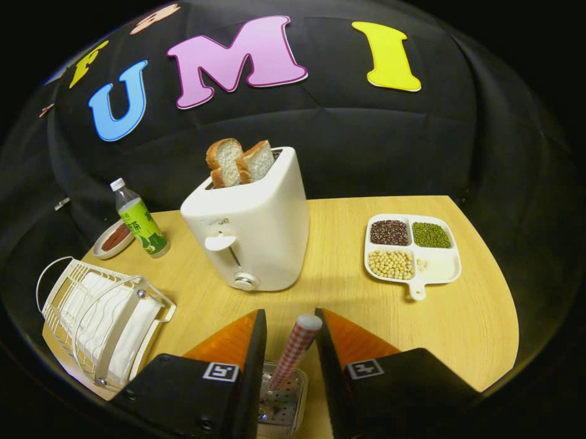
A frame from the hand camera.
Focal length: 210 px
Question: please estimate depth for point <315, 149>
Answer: It's roughly 49.5 centimeters from the lens.

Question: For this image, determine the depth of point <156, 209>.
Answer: Looks like 65.2 centimeters.

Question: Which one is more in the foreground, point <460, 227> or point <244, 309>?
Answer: Closer: point <244, 309>

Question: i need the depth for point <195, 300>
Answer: Point <195, 300> sits about 27.8 centimeters away.

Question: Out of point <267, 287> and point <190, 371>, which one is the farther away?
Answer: Point <267, 287> is the farther one.

